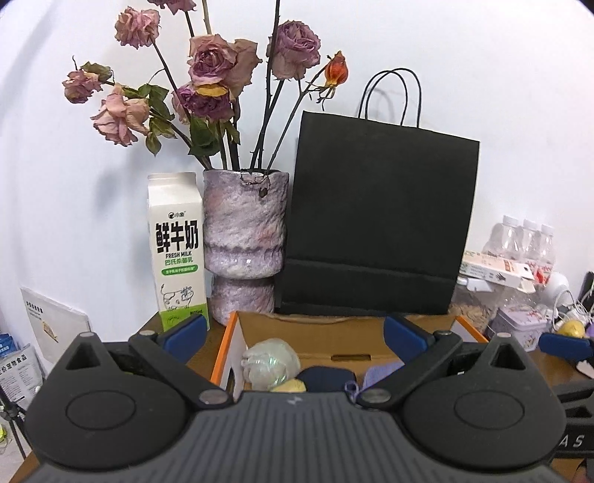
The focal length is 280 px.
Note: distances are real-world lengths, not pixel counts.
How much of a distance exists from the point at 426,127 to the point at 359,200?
211mm

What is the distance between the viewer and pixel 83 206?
0.508 metres

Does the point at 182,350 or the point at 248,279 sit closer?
the point at 182,350

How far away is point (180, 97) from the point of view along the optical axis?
0.793 feet

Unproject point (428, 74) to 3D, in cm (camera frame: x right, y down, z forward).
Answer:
(23.5, -30.6, 37.6)

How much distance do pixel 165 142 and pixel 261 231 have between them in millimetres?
282

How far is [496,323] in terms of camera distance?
395mm

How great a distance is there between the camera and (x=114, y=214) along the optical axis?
1.658ft

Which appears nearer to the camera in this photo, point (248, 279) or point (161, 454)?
point (161, 454)

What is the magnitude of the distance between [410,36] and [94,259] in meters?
0.826

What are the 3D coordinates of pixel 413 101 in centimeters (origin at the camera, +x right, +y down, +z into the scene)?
(20.1, -25.1, 39.7)

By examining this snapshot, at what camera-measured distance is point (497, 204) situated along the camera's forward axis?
16.70 inches

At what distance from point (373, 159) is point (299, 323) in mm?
230

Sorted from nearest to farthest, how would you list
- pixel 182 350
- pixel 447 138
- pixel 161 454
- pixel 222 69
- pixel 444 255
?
pixel 161 454
pixel 182 350
pixel 222 69
pixel 447 138
pixel 444 255

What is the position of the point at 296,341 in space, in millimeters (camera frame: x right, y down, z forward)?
(2, 123, 352)

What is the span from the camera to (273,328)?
0.344 metres

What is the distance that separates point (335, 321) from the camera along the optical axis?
34.3cm

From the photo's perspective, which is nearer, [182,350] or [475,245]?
[182,350]

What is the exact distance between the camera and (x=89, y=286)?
0.568 metres

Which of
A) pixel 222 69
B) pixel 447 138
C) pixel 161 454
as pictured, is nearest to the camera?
pixel 161 454

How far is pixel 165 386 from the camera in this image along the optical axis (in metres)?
0.059

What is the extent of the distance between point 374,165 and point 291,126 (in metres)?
0.171

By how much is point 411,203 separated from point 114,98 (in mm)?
381
